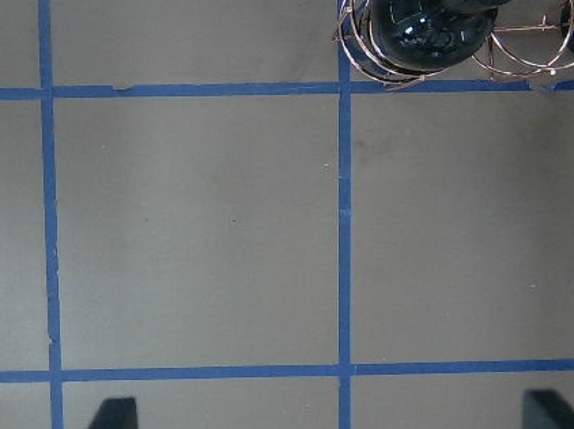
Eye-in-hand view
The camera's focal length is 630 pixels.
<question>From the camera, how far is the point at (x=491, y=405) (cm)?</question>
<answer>About 55.6 centimeters from the camera.</answer>
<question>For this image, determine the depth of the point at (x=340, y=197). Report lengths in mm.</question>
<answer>528 millimeters.</answer>
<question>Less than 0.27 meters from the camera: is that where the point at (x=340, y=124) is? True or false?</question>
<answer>False</answer>
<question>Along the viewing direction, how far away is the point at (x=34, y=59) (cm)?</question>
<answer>It's roughly 50.6 centimeters from the lens.</answer>
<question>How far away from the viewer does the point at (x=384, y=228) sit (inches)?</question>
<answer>Depth: 21.0 inches.</answer>
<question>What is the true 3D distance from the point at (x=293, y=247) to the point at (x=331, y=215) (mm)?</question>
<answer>Best guess: 42 millimeters.</answer>
